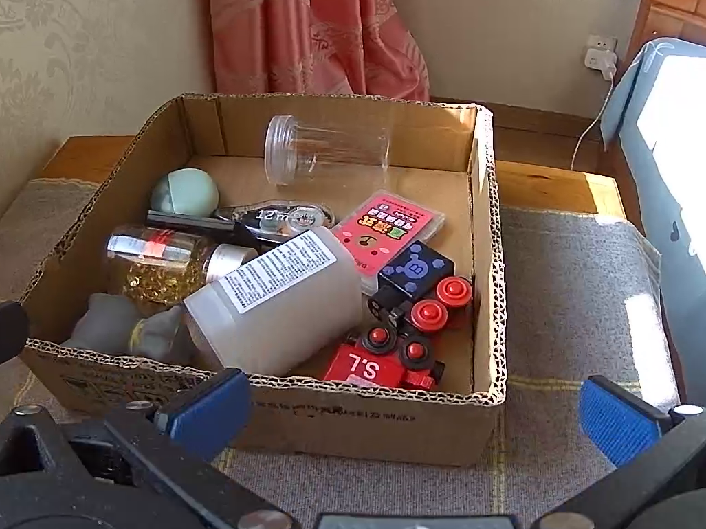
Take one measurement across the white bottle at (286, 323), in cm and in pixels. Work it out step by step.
Physical size ~ 5.7 cm
Endpoints: (251, 260), (306, 359)
Size in the image = sqrt((306 - 251)**2 + (359 - 260)**2) = 113 px
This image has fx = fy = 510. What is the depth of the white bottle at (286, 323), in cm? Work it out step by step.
Depth = focal length * physical size / size in the image = 510 * 5.7 / 113 = 25.7 cm
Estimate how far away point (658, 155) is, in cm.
100.3
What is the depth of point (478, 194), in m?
0.350
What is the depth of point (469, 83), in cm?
143.9
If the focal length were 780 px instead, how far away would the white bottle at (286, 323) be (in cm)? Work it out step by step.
Depth = focal length * physical size / size in the image = 780 * 5.7 / 113 = 39.3 cm
